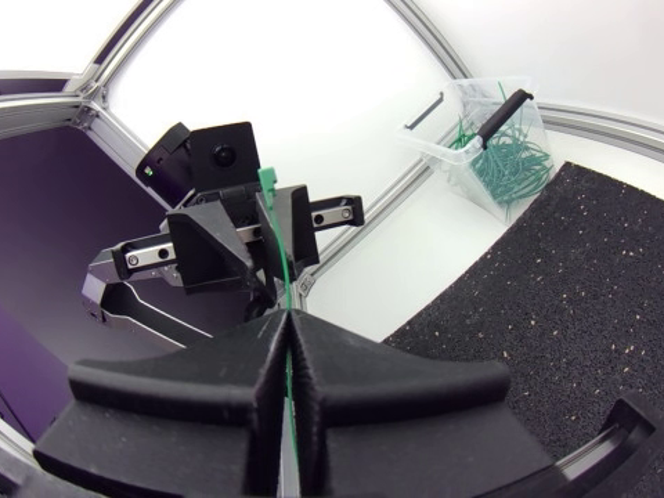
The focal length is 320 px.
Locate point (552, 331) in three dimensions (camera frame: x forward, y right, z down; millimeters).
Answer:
(287, 256, 96)

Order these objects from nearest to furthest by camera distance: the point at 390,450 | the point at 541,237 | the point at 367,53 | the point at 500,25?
1. the point at 390,450
2. the point at 541,237
3. the point at 500,25
4. the point at 367,53

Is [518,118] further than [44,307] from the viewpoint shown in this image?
No

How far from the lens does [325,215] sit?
20.5cm

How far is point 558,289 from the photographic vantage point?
0.312 metres

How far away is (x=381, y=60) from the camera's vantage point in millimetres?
656

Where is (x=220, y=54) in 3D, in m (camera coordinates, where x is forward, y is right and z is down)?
(0.598, -0.248, -0.454)

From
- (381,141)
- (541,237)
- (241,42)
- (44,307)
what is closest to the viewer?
(541,237)

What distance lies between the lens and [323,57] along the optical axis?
0.637 meters

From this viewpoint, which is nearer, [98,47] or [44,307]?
[98,47]

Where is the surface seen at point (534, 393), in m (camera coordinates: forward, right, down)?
(0.258, 0.220, 0.154)

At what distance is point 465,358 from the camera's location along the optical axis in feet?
1.175

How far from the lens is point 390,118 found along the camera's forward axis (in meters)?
0.722

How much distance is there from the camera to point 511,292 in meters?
0.369

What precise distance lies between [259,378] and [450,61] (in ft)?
2.722

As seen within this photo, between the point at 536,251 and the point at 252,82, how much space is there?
0.666 m

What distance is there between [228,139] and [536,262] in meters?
0.400

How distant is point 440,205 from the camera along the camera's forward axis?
2.120 ft

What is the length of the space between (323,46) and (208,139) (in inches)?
23.56

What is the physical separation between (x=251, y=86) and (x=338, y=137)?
24.3 centimetres

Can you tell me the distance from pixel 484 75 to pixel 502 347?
2.069 ft

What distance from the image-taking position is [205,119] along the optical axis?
26.07 inches

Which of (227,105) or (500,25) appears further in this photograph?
(227,105)
